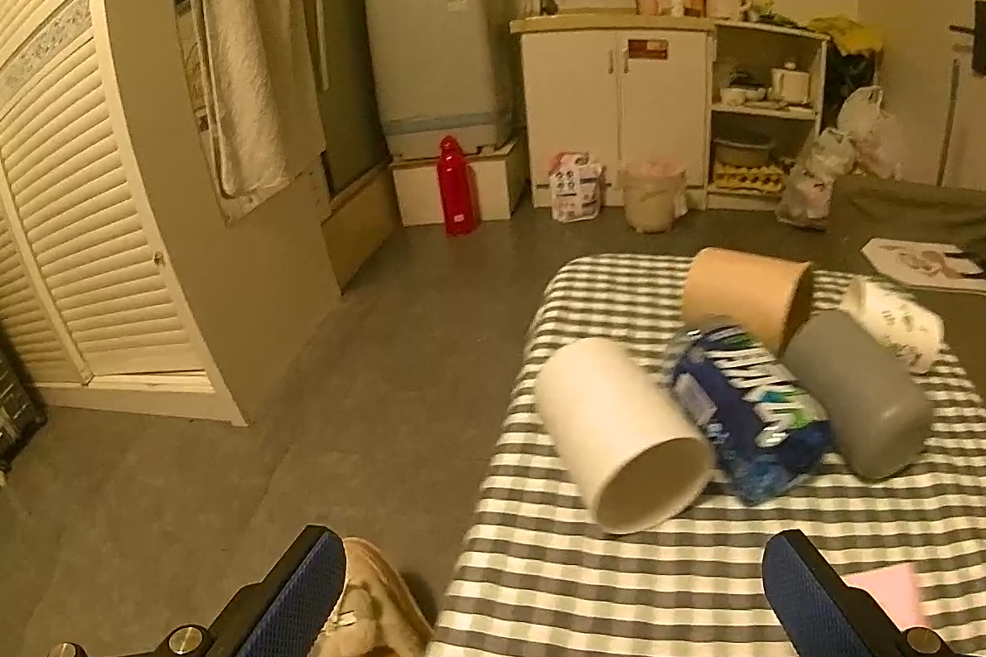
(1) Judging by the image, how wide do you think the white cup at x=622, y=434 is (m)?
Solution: 0.067
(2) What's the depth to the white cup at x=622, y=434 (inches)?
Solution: 9.5
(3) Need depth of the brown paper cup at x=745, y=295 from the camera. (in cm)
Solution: 34.0
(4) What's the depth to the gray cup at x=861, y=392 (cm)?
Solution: 26.7
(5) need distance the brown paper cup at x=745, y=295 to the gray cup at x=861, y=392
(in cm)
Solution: 11.2
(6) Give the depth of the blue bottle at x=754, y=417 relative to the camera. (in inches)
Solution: 9.9
